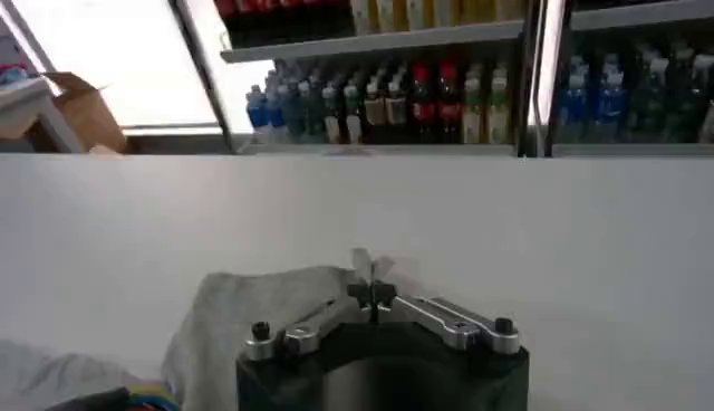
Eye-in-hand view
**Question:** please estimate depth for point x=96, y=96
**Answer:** Looks like 2.25 metres.

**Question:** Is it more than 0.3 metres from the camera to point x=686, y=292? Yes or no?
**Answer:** no

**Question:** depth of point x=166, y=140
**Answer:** Close to 2.47 metres.

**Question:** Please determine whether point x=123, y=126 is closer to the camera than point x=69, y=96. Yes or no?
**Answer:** no

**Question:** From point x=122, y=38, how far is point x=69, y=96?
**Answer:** Best guess: 0.50 metres.

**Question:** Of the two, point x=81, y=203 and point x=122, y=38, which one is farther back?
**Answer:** Point x=122, y=38 is the more distant one.

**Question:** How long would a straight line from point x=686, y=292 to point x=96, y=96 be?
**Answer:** Somewhere around 2.83 metres.

